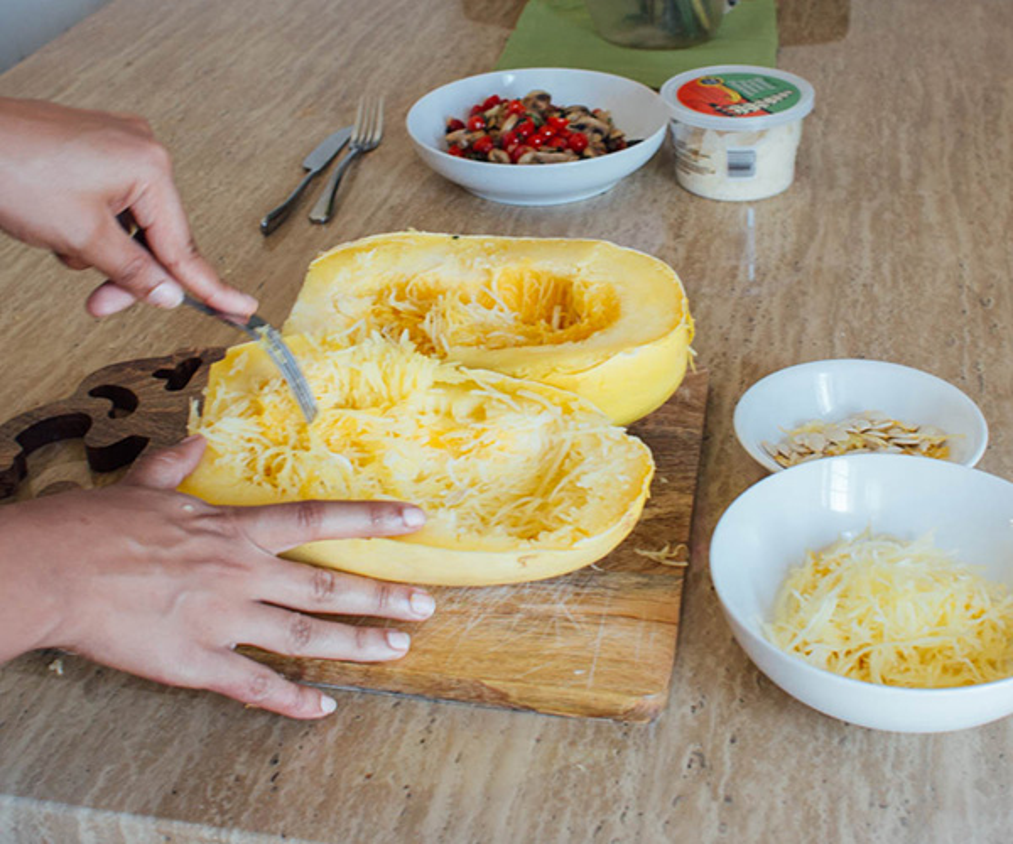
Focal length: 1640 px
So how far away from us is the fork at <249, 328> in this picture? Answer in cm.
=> I'd estimate 82.9 centimeters.
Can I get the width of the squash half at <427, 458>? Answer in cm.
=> I'd say 11.0 centimeters.
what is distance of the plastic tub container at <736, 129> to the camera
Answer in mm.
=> 1096 millimeters or so.
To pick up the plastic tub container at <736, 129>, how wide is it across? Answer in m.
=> Something like 0.104 meters.
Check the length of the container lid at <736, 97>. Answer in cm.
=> Somewhere around 10.4 centimeters.
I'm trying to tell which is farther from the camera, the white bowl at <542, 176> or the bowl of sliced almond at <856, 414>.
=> The white bowl is farther.
